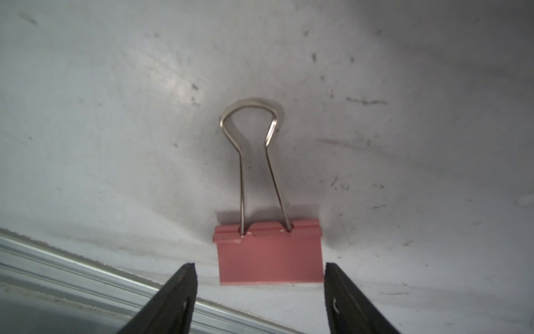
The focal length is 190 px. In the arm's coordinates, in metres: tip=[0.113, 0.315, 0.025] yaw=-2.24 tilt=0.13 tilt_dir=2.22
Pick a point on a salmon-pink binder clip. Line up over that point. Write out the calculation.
Salmon-pink binder clip: pixel (270, 254)
Spot straight below the gripper: (262, 274)
Error right in the picture ≈ 0.005 m
Error up in the picture ≈ 0.012 m
Picture right, in the arm's axes = (cos(yaw), sin(yaw)) = (cos(-2.24), sin(-2.24)) = (-0.620, -0.784)
Picture up, in the arm's axes = (-sin(yaw), cos(yaw)) = (0.784, -0.620)
Move = error right × picture right + error up × picture up = 0.005 × (-0.620, -0.784) + 0.012 × (0.784, -0.620) = (0.006, -0.011) m
Target = tip + move = (0.113, 0.315) + (0.006, -0.011) = (0.119, 0.304) m
Length of the move = √(0.006² + (-0.011)²) = 0.013 m
Lined up before the move (within 0.02 m)? 0.013 < 0.02, so yes
